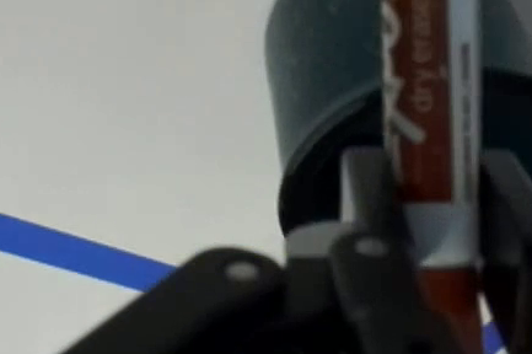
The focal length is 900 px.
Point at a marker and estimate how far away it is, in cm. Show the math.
Position in the image: (430, 20)
Opposite edges: (382, 57), (481, 55)
Apparent span = √((481 − 382)² + (57 − 55)²) = 99 px
Actual span ≈ 1.7 cm
Depth = focal length × actual span / apparent span = 900 × 1.7 / 99 = 15.5 cm
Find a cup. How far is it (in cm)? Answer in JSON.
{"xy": [327, 31], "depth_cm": 30.9}
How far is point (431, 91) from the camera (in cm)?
15.6
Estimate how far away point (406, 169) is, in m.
0.159
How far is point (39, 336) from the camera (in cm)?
47.4
